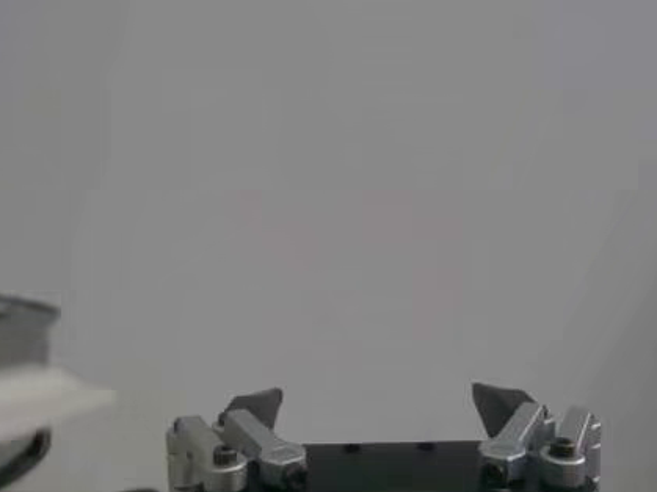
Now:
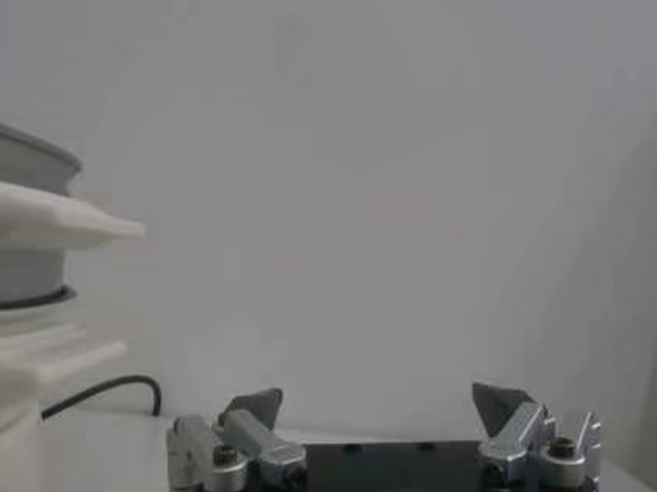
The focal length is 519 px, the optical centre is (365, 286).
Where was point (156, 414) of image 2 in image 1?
out of view
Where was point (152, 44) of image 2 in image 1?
[173, 152]
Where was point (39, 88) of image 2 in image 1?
[63, 196]
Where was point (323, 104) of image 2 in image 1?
[341, 207]
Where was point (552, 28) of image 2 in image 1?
[583, 125]
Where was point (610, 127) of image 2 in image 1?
[649, 225]
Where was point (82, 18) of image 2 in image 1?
[107, 129]
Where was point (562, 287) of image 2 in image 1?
[599, 398]
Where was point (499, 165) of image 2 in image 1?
[527, 267]
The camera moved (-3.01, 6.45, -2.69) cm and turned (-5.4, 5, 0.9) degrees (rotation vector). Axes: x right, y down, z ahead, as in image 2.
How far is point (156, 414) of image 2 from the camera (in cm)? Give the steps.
Match in image 1: out of view, so can't triangulate
Depth by eye ≈ 55.5 cm
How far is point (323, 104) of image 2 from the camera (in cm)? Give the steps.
Match in image 1: (341, 207)
Lens distortion: small
With the camera's turn undone = (341, 207) rotated by (5.4, -5, -0.9) degrees = (293, 156)
Shift in y = 156 − 104 = 52 px
Pixels from centre = 156 − 286 = -130 px
Depth = (focal length × move down − pixels from centre × move ahead) / shift = (519 × 6.45 − (-130) × (-2.69)) / 52 = (3347.55 − 349.7) / 52 = 2997.85 / 52 = 57.7 cm
